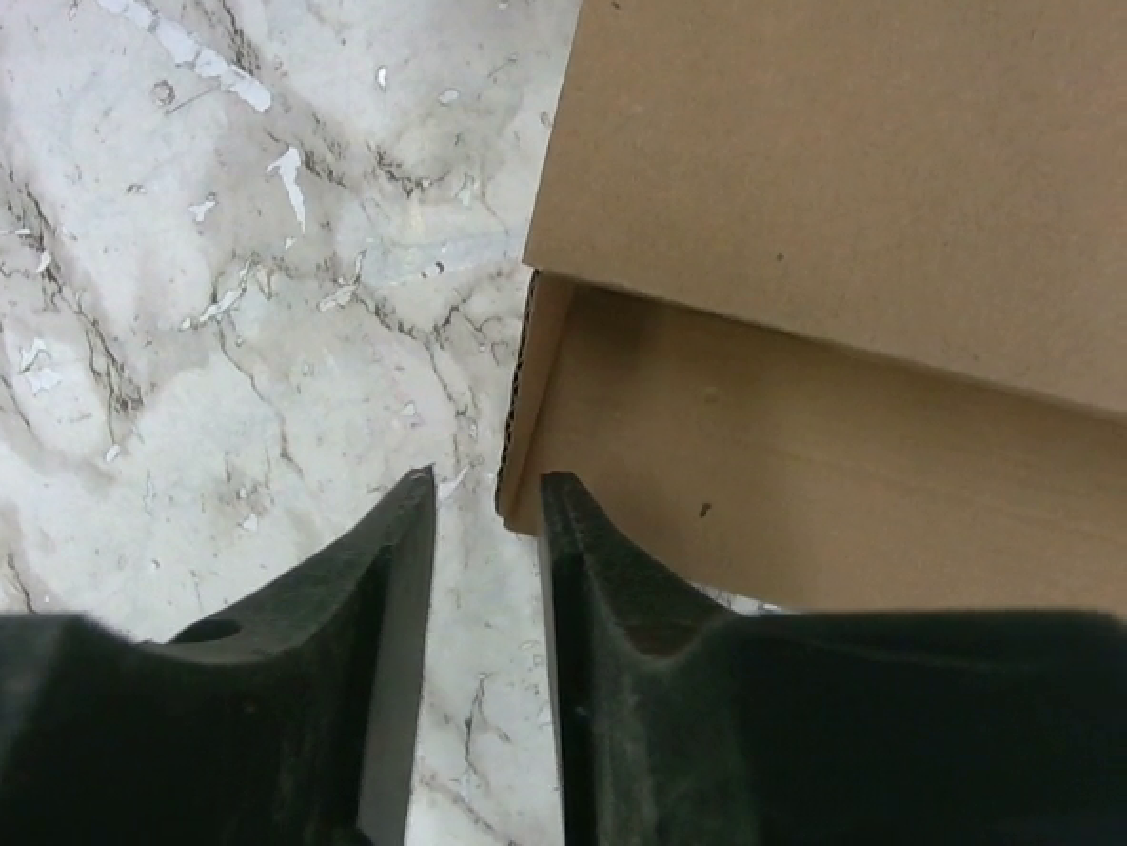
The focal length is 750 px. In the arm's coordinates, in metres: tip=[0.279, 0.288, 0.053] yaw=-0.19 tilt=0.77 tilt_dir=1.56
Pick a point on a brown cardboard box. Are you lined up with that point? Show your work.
Brown cardboard box: pixel (842, 450)
Spot straight below the gripper: (505, 462)
Error right in the image ≈ 0.074 m
Error up in the image ≈ 0.003 m
Image right, in the arm's axes = (cos(yaw), sin(yaw)) = (cos(-0.19), sin(-0.19)) = (0.982, -0.189)
Image up, in the arm's axes = (-sin(yaw), cos(yaw)) = (0.189, 0.982)
Move = error right × image right + error up × image up = 0.074 × (0.982, -0.189) + 0.003 × (0.189, 0.982) = (0.073, -0.011) m
Goal = tip + move = (0.279, 0.288) + (0.073, -0.011) = (0.352, 0.277) m
Distance to move = √(0.073² + (-0.011)²) = 0.074 m
Lined up (within 0.02 m)? 0.074 ≥ 0.02, so no
